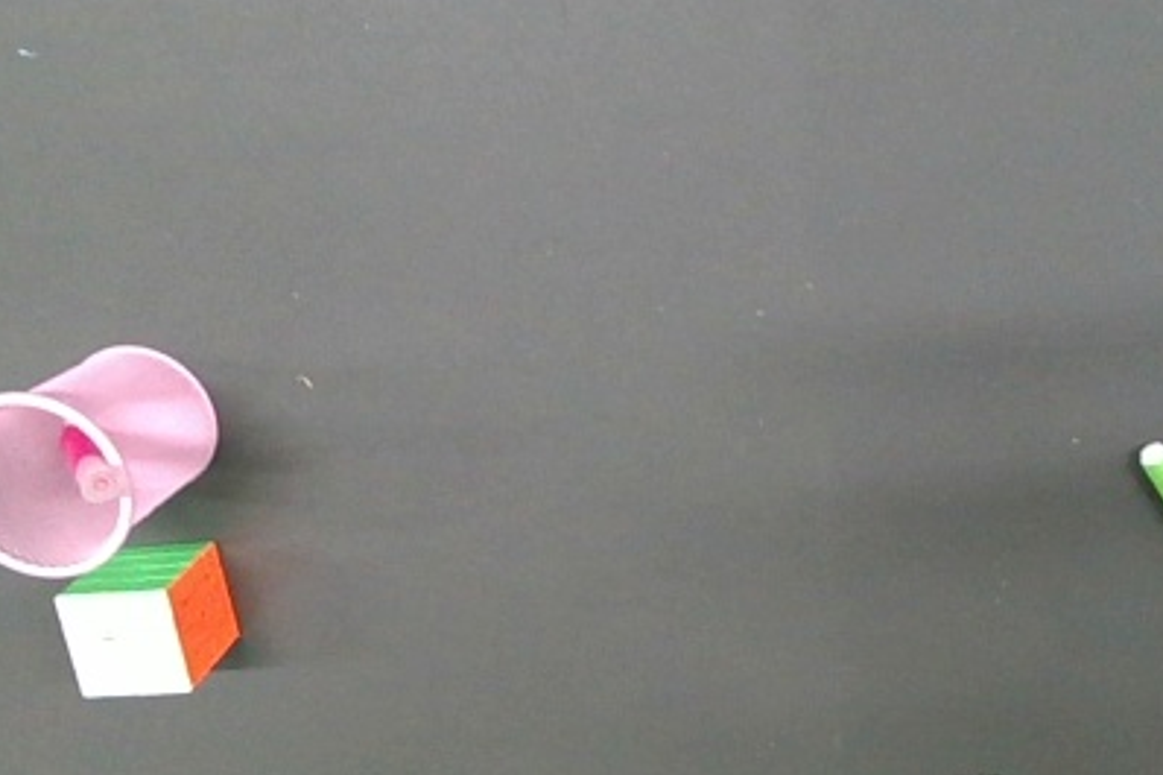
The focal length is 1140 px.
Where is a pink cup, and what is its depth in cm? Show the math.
Position in the image: (54, 469)
Opposite edges: (49, 381), (115, 550)
Size in the image = sqrt((115 - 49)^2 + (550 - 381)^2) = 181 px
True size ≈ 8.1 cm
Distance from the camera = focal length * true size / size in the image = 1140 * 8.1 / 181 = 51.0 cm
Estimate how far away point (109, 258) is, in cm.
57.8
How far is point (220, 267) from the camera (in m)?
0.577
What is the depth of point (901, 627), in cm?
62.2
